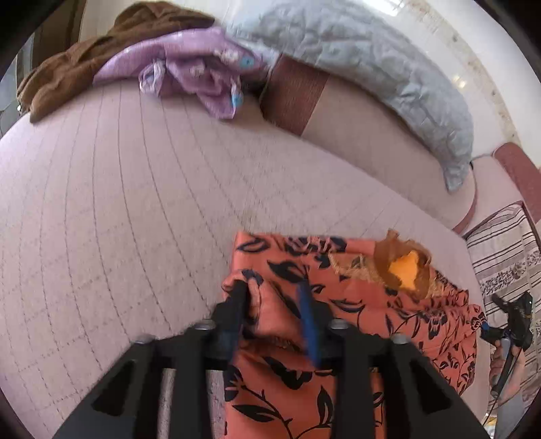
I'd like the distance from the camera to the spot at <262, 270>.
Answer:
about 0.159m
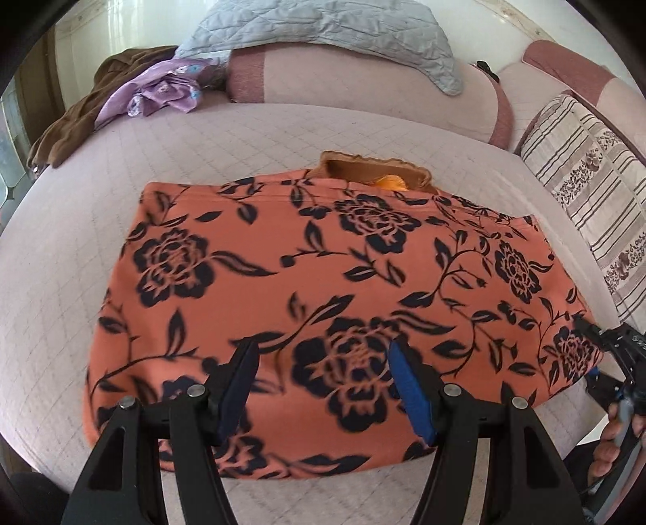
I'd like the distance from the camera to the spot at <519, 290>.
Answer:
about 0.191m
